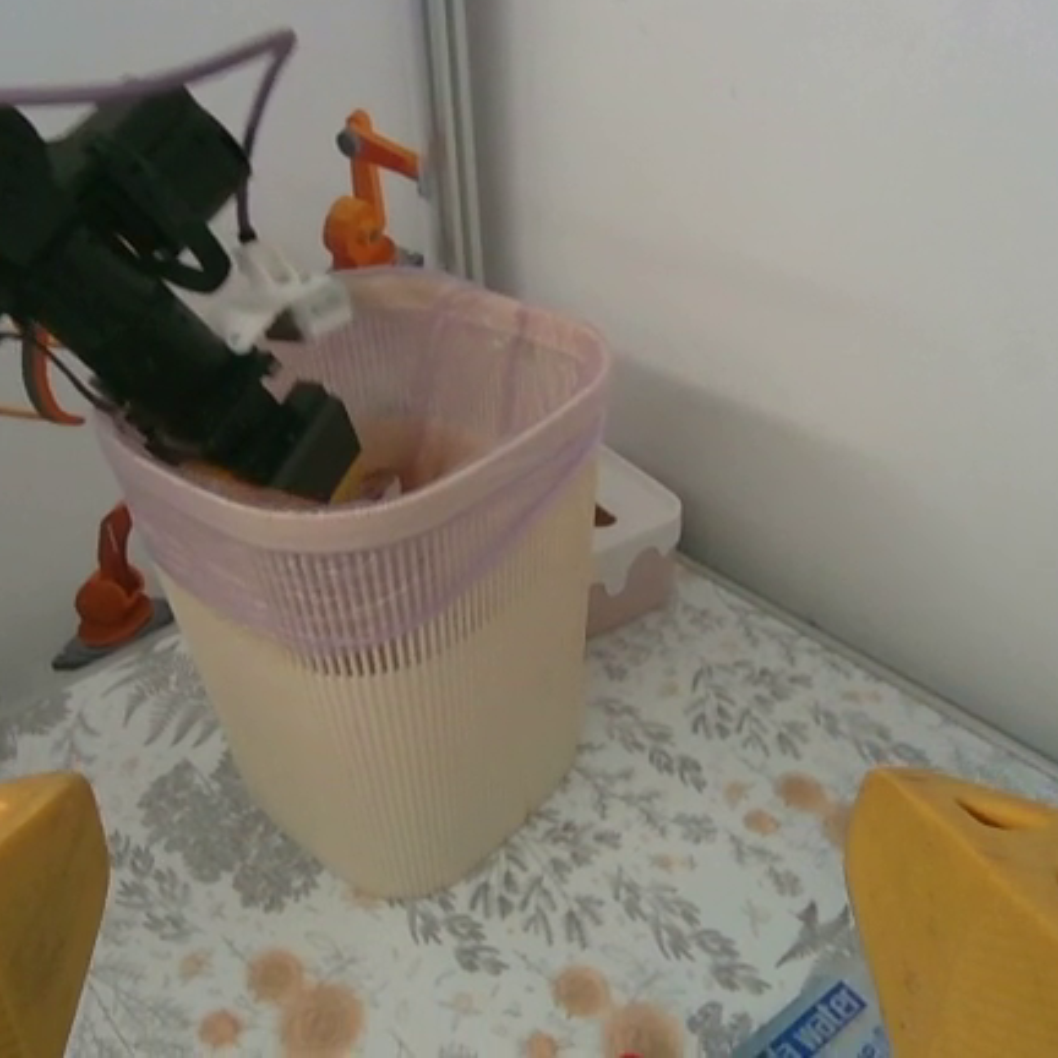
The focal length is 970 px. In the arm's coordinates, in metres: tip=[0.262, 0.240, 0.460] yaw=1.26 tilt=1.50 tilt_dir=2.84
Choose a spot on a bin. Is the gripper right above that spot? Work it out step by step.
Bin: pixel (395, 694)
Where the gripper would land: below the image
Error right in the image: about -0.054 m
Error up in the image: about 0.293 m
Image right, in the arm's axes = (cos(yaw), sin(yaw)) = (cos(1.26), sin(1.26)) = (0.306, 0.952)
Image up, in the arm's axes = (-sin(yaw), cos(yaw)) = (-0.952, 0.306)
Move = error right * image right + error up * image up = -0.054 * (0.306, 0.952) + 0.293 * (-0.952, 0.306) = (-0.295, 0.038) m
Target = tip + move = (0.262, 0.240) + (-0.295, 0.038) = (-0.033, 0.278) m
Length of the move = sqrt((-0.295)^2 + 0.038^2) = 0.297 m
Lined up (within 0.02 m)? 0.297 >= 0.02, so no
